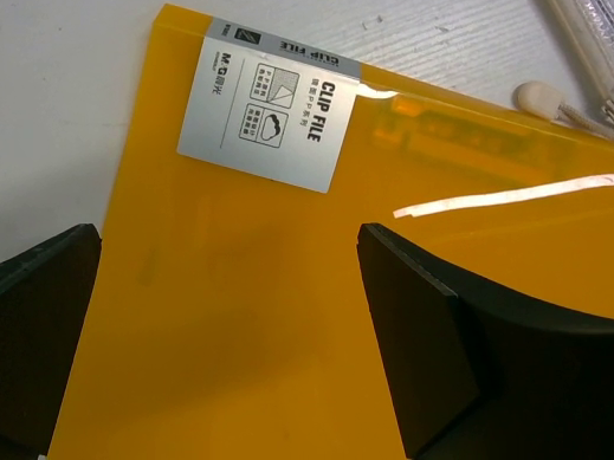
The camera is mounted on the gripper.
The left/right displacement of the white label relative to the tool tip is sixteen millimetres right.
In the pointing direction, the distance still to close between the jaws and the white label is sixty-eight millimetres.
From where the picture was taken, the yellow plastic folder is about two hundred twenty-four millimetres away.
